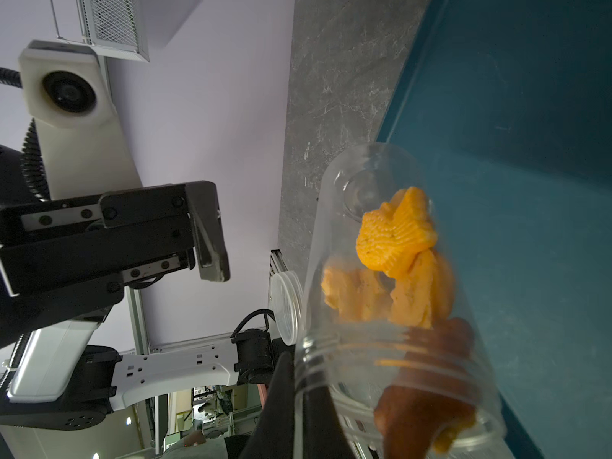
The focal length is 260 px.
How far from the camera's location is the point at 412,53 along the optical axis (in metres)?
0.232

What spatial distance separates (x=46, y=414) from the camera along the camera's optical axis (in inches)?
11.99

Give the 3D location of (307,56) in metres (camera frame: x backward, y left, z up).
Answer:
(-0.462, -0.002, 0.293)

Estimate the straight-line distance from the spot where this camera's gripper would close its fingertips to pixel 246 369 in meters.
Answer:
0.417

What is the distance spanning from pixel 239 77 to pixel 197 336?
0.714 metres

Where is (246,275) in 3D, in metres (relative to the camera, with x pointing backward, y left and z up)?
(-0.772, 0.182, -0.128)

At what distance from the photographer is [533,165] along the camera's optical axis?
6.26 inches

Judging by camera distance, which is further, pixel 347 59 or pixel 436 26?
pixel 347 59

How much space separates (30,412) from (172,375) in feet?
0.525

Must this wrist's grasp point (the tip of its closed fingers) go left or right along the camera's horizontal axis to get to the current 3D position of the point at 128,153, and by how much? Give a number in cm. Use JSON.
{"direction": "left", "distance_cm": 9.8}

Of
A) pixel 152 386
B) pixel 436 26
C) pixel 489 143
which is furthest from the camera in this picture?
pixel 152 386

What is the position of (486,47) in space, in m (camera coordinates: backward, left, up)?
(-0.179, -0.123, 0.116)

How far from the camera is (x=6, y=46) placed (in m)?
0.422

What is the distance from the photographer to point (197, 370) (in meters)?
0.428

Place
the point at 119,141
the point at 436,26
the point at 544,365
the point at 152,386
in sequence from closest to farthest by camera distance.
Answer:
the point at 119,141, the point at 544,365, the point at 436,26, the point at 152,386

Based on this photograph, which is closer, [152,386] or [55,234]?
[55,234]

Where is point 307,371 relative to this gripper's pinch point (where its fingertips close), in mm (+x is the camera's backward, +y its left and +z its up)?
(13, -4, 6)

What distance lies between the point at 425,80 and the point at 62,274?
29.7 cm

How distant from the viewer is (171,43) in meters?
0.494

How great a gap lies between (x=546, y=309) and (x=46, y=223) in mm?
287

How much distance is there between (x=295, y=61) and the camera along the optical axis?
0.524 meters

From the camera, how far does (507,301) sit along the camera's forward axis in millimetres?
177

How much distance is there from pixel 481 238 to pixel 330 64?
32.1cm

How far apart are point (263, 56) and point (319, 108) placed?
234 mm

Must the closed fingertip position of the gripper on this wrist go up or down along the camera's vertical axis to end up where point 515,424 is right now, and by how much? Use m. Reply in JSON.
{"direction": "down", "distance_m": 0.071}

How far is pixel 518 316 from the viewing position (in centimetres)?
17.2
